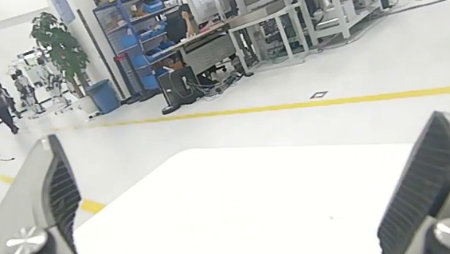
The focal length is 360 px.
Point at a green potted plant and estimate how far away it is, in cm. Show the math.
Pixel: (59, 43)
Endpoints: (36, 17), (88, 81)
Size in the image = √((88 − 36)² + (81 − 17)²) = 82 px
Actual size ≈ 128.5 cm
Distance from the camera = focal length × actual size / size in the image = 360 × 128.5 / 82 = 564.1 cm
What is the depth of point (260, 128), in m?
2.70
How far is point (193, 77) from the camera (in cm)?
444.3
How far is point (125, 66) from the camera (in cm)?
565.5
